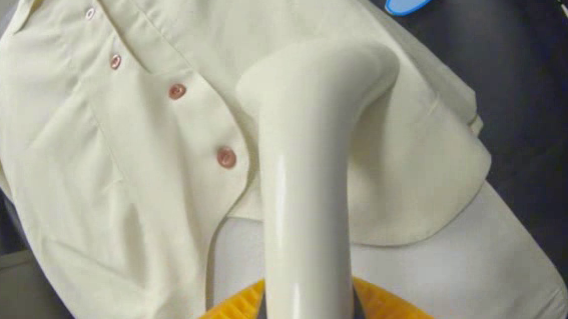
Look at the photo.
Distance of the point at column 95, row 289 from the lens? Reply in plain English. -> Estimated at 22.9 cm.
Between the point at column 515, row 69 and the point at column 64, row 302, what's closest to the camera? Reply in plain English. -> The point at column 64, row 302.
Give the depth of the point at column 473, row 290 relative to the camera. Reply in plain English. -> Roughly 16.3 cm from the viewpoint.
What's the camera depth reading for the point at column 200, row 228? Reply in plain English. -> The depth is 21.7 cm.
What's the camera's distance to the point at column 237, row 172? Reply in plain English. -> About 21.6 cm from the camera.
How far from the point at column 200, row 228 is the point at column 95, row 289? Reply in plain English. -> approx 13.2 cm
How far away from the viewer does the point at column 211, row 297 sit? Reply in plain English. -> Somewhere near 21.2 cm.
